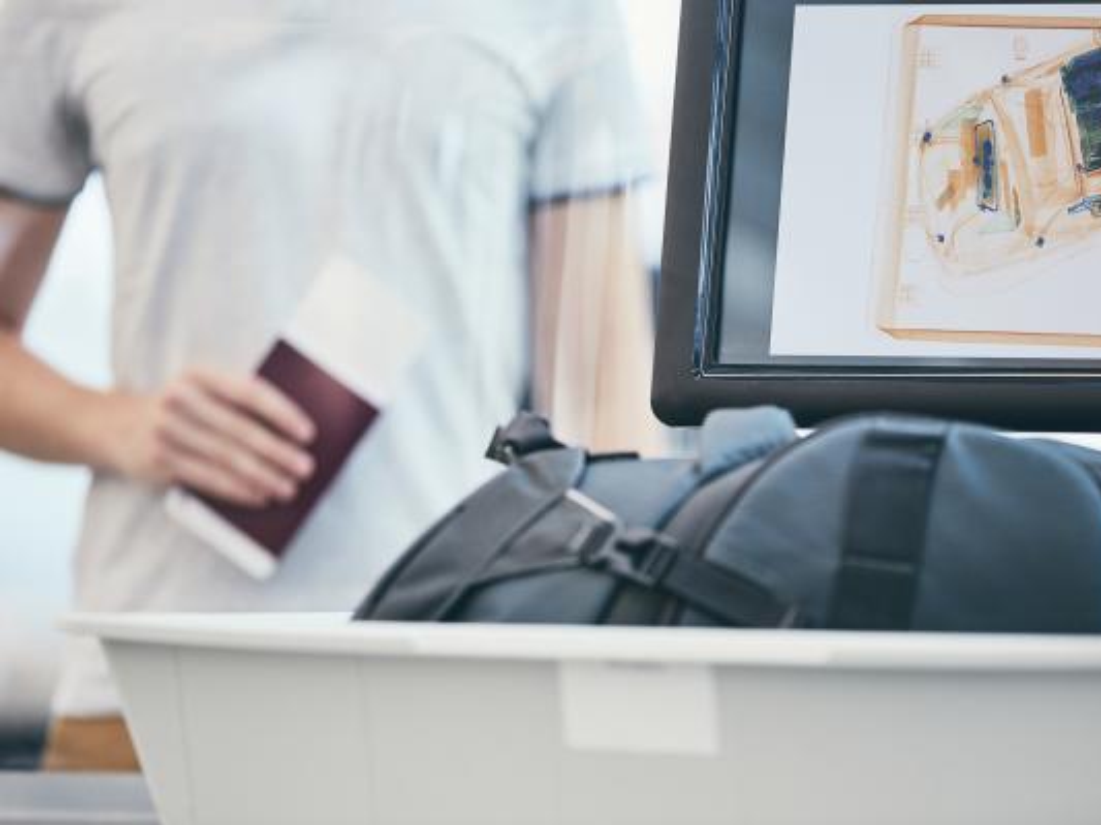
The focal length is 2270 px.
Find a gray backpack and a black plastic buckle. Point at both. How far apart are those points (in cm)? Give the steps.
Gray backpack: pixel (808, 538), depth ~ 121.9 cm
Black plastic buckle: pixel (622, 546), depth ~ 123.8 cm
Offset in the image plane ~ 10.0 cm
Depth offset = 123.8 - 121.9 = 1.9 cm
Straight-line distance = sqrt(offset in the image plane**2 + depth offset**2) = sqrt(10.0**2 + 1.9**2) = 10.2 cm
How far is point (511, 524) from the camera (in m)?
1.298
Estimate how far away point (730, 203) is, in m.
1.485
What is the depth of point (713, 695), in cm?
109.3
